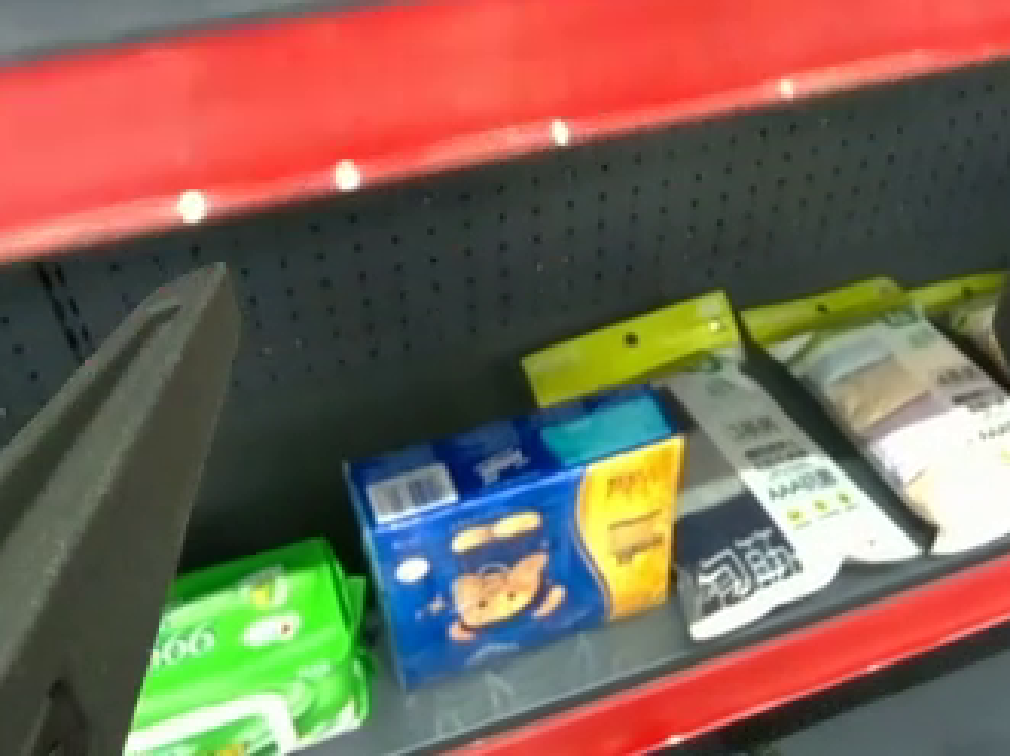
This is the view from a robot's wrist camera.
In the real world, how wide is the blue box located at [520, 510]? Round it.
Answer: 0.16 metres
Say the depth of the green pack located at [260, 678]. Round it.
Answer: 0.46 metres
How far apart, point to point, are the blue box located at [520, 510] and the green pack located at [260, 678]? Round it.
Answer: 0.14 metres
